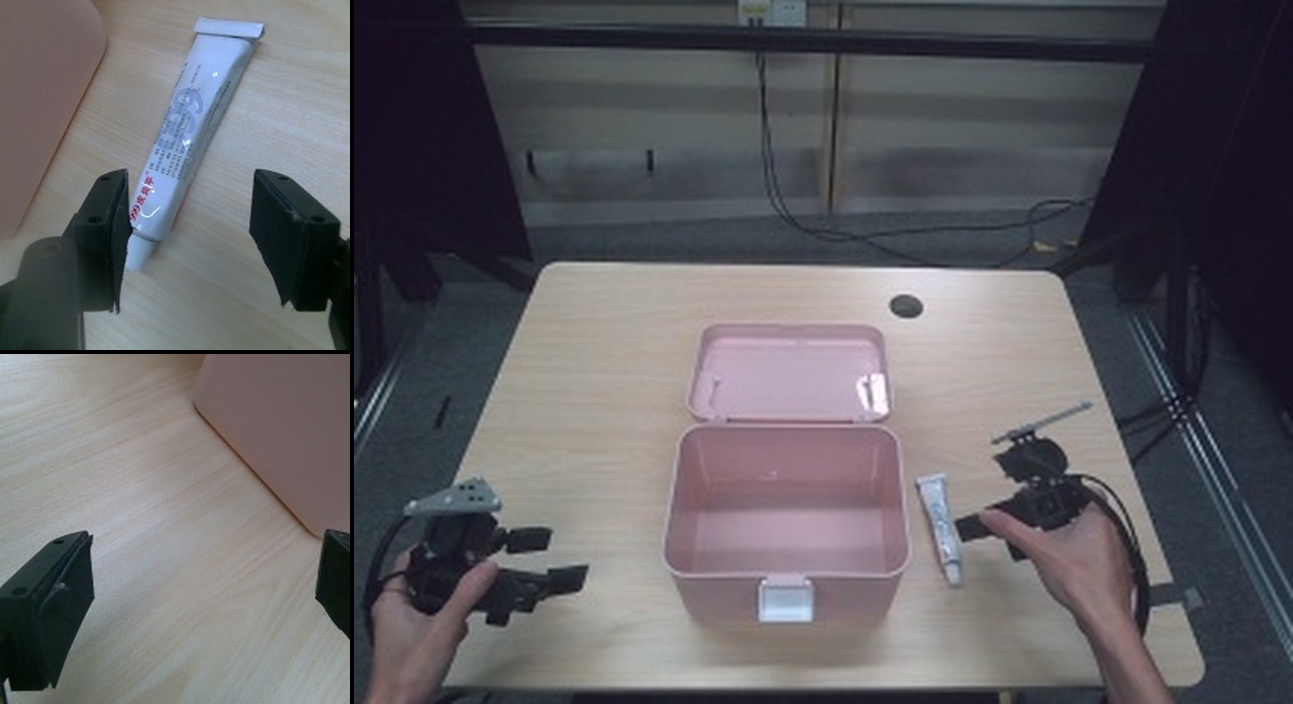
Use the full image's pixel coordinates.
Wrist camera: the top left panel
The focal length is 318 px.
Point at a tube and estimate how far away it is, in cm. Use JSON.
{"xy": [186, 127], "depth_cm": 14.9}
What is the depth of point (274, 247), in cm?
8.3
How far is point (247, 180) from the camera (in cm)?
15.5
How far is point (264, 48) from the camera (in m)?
0.157
